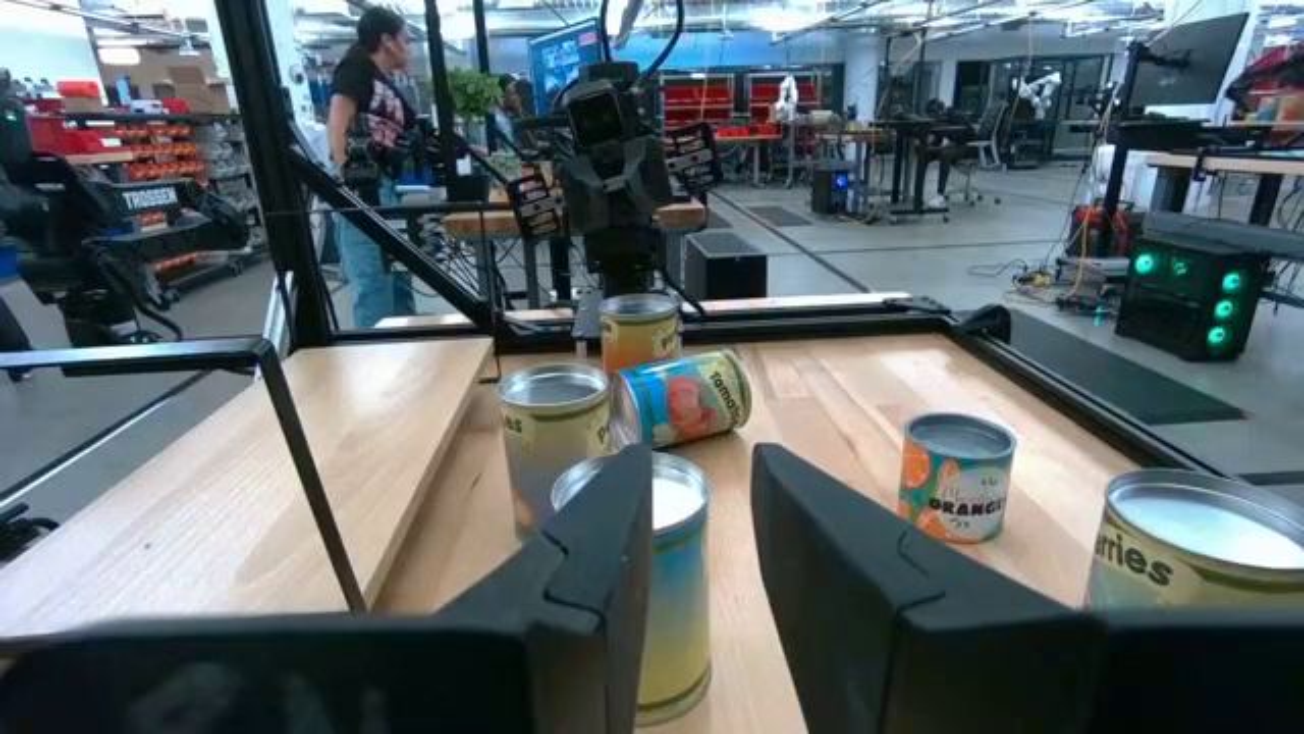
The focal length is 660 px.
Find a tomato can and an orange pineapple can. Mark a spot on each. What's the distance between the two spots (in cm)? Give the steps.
Tomato can: at (681, 398), depth ≈ 50.1 cm
Orange pineapple can: at (958, 455), depth ≈ 38.0 cm
Offset across the image ≈ 15.7 cm
Depth offset = 50.1 − 38.0 = 12.1 cm
Distance = √(offset across the image² + depth offset²) = √(15.7² + 12.1²) = 19.8 cm
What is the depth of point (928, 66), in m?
4.693
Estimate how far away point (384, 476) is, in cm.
40.9
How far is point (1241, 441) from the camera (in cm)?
198.9
